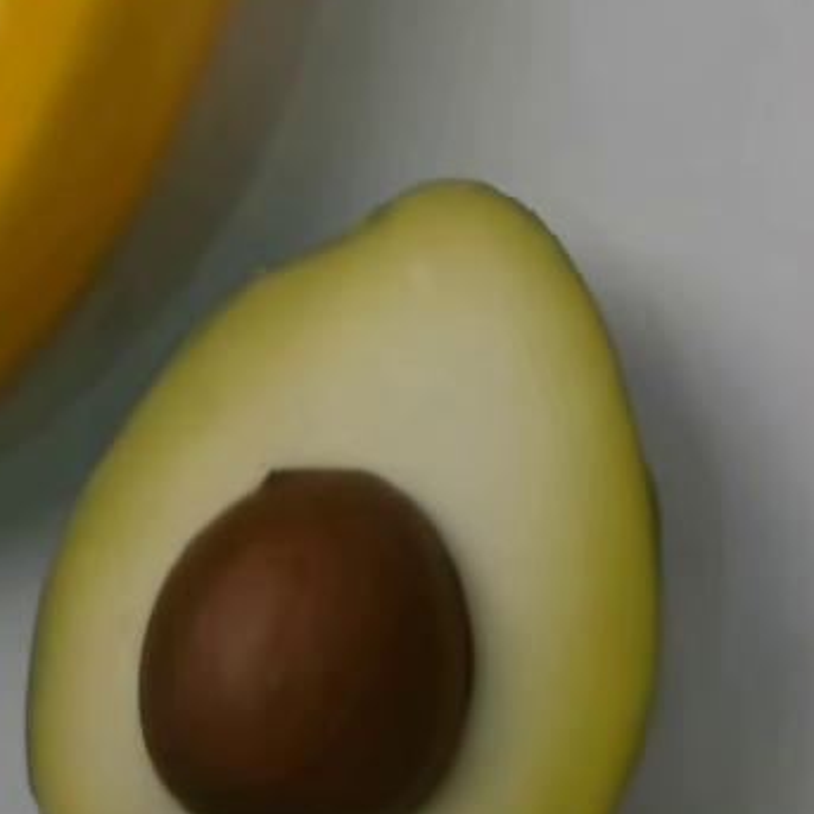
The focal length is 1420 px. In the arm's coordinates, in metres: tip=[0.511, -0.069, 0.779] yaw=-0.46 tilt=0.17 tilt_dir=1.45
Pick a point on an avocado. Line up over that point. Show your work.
Avocado: at (352, 615)
Spot straight below the gripper: (393, 721)
Error right in the picture ≈ -0.003 m
Error up in the picture ≈ 0.009 m
Picture right, in the arm's axes = (cos(yaw), sin(yaw)) = (cos(-0.46), sin(-0.46)) = (0.896, -0.444)
Picture up, in the arm's axes = (-sin(yaw), cos(yaw)) = (0.444, 0.896)
Move = error right × picture right + error up × picture up = -0.003 × (0.896, -0.444) + 0.009 × (0.444, 0.896) = (0.001, 0.009) m
New position = tip + move = (0.511, -0.069) + (0.001, 0.009) = (0.512, -0.060) m
Distance to move = √(0.001² + 0.009²) = 0.009 m
Lined up before moving (within 0.02 m)? 0.009 < 0.02, so yes
